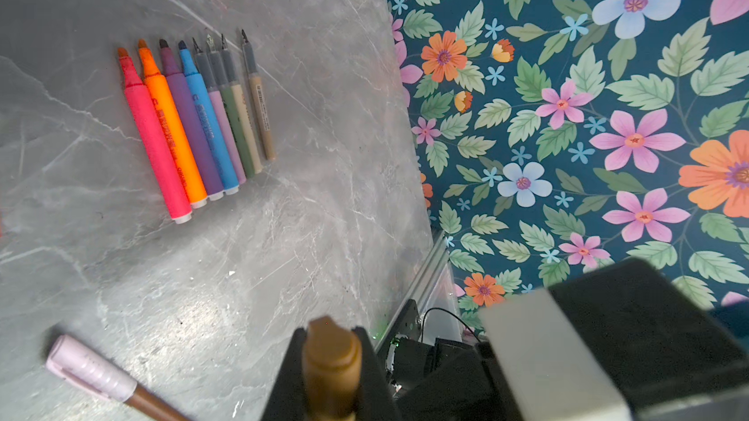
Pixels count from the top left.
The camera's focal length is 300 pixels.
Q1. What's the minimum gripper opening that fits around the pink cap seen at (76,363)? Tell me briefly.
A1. Close to 0.022 m.

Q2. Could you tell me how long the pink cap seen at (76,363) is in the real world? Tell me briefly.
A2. My estimate is 0.058 m.

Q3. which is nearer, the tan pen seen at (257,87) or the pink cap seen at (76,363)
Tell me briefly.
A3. Pretty sure it's the pink cap.

